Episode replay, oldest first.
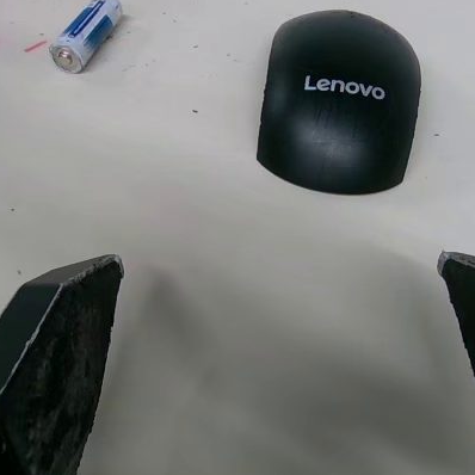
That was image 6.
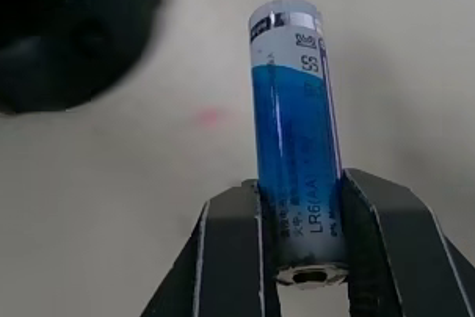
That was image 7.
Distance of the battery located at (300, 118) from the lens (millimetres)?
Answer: About 97 millimeters.
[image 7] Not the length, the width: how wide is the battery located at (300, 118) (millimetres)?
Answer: About 13 millimeters.
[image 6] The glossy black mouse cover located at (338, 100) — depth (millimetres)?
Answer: About 142 millimeters.
